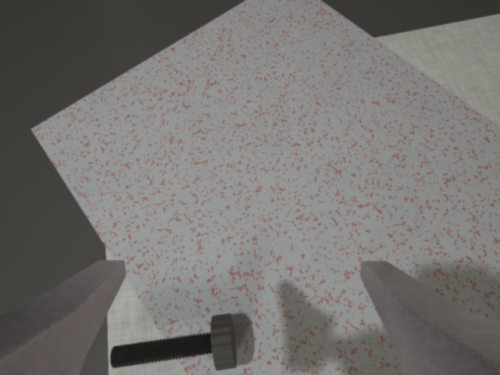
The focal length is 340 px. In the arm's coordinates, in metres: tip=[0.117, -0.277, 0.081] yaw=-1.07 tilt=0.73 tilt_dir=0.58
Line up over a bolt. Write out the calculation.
Bolt: pixel (183, 347)
Going straight down, the gripper lands at: (257, 308)
Error right in the picture: about -0.041 m
Error up in the picture: about -0.022 m
Picture right, in the arm's axes = (cos(yaw), sin(yaw)) = (cos(-1.07), sin(-1.07)) = (0.480, -0.877)
Picture up, in the arm's axes = (-sin(yaw), cos(yaw)) = (0.877, 0.480)
Move = error right * picture right + error up * picture up = -0.041 * (0.480, -0.877) + (-0.022) * (0.877, 0.480) = (-0.039, 0.025) m
Target = tip + move = (0.117, -0.277) + (-0.039, 0.025) = (0.078, -0.252) m
Length of the move = sqrt((-0.039)^2 + 0.025^2) = 0.046 m
Lined up to begin with (within 0.02 m)? 0.046 >= 0.02, so no
